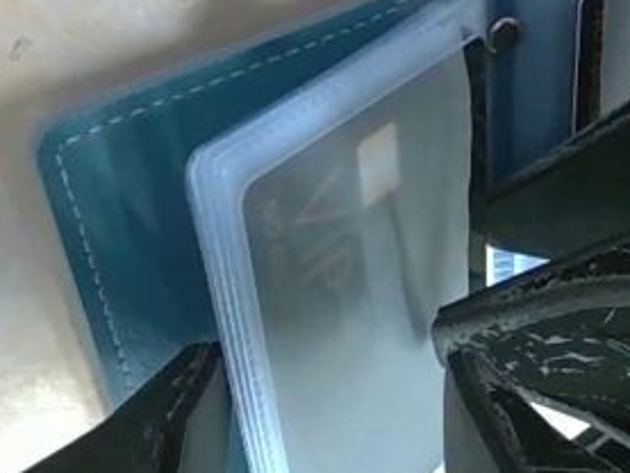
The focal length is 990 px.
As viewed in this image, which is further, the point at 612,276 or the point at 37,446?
the point at 37,446

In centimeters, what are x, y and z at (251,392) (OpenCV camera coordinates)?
(-1.0, 2.3, 14.8)

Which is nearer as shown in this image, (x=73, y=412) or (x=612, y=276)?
(x=612, y=276)

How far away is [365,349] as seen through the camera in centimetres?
16.5

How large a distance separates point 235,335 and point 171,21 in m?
0.045

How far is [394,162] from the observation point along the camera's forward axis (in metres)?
0.154

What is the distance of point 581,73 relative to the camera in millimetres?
167

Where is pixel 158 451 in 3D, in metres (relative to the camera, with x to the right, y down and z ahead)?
(-0.016, 0.022, 0.100)

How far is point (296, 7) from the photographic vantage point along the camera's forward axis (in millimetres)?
145

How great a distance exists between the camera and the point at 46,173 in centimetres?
13.7

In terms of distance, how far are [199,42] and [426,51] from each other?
3.6cm

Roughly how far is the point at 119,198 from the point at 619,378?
0.079 metres

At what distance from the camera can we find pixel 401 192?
0.158 metres

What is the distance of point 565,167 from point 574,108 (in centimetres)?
1.4

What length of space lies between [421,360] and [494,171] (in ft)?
0.120

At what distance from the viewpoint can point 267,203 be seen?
0.451 ft

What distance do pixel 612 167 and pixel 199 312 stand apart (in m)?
0.070

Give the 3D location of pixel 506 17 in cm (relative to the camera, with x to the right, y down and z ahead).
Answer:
(3.2, -3.6, 16.3)

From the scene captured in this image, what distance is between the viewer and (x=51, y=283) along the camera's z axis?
146mm

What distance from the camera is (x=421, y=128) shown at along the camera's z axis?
156mm

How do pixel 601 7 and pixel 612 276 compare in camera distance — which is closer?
pixel 612 276
